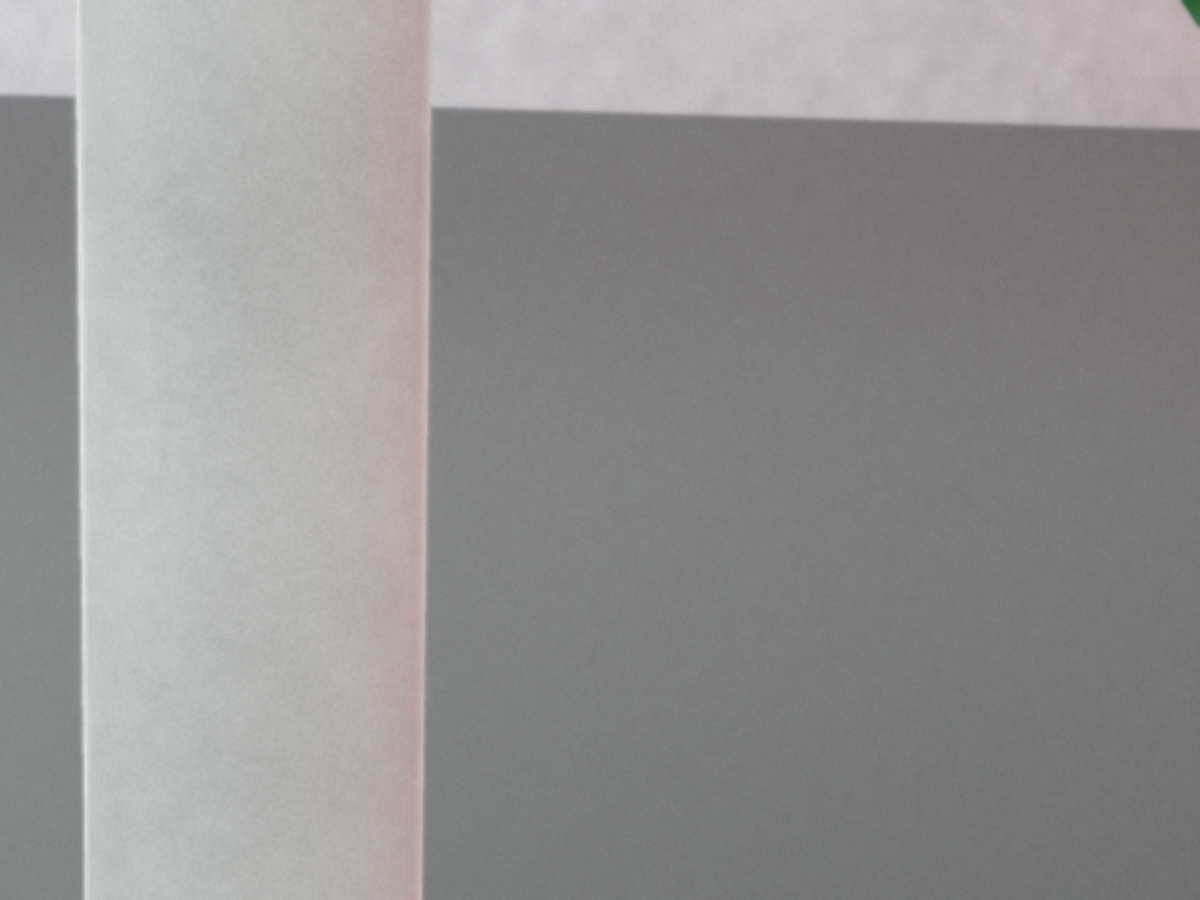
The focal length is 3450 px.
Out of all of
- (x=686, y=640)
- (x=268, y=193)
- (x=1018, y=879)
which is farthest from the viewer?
(x=686, y=640)

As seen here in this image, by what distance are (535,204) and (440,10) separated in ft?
3.782

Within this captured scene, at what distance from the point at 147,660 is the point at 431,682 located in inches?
40.46

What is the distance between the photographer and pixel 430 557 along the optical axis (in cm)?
173.4

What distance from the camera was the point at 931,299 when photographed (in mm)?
2867

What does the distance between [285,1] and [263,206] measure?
2.6cm

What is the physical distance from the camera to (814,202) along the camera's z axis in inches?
141.60

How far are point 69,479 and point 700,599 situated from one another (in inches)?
15.63

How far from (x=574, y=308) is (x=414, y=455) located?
7.276ft

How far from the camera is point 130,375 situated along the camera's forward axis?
1.473 ft

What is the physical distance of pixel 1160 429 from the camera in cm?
227.2

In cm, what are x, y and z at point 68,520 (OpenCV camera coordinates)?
(-27.3, 3.6, 176.9)

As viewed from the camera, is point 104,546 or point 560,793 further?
point 560,793

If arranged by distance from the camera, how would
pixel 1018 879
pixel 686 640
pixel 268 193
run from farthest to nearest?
1. pixel 686 640
2. pixel 1018 879
3. pixel 268 193

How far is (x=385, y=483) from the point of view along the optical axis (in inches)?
18.01

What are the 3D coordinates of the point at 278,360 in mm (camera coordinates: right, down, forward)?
(-41, -12, 444)

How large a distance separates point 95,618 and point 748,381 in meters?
1.913

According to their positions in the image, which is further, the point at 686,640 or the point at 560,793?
the point at 686,640

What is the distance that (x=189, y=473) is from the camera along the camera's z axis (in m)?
0.448

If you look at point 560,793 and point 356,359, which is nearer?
point 356,359

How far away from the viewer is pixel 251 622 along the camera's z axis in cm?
45.2

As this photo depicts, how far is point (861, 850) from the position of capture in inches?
50.05

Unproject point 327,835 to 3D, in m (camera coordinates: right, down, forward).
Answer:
(-0.036, 0.052, 0.461)
